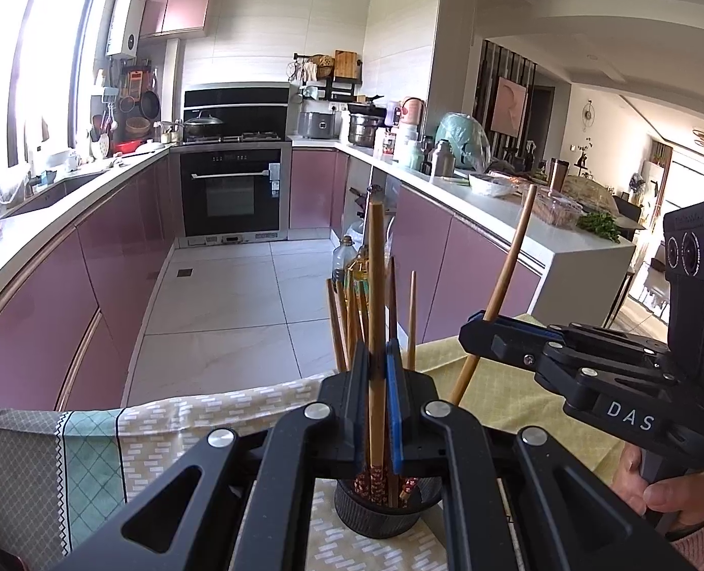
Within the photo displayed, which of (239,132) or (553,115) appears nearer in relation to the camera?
(239,132)

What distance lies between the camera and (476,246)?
87.9 cm

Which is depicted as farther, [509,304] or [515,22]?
[515,22]

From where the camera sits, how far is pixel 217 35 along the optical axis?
1.764 metres

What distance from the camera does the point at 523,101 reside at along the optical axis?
2.869 metres

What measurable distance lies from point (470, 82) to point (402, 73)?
58.51 inches

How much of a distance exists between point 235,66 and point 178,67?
1.644 feet

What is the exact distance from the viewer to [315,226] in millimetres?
2422

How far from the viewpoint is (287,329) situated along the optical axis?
1542mm

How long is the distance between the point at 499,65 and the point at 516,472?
3.916 meters

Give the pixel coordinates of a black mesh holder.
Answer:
(378, 516)

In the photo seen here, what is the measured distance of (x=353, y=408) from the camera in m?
0.084

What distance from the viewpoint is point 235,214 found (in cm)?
216.9

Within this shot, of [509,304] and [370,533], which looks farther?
[509,304]

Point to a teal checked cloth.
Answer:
(27, 468)

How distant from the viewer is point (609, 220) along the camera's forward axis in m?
0.799

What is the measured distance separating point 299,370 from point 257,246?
125.3 centimetres

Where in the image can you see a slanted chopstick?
(500, 286)

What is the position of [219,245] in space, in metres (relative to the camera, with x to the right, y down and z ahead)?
(-1.017, -0.296, 2.240)

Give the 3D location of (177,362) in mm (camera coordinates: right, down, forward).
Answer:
(-799, 358, 1242)
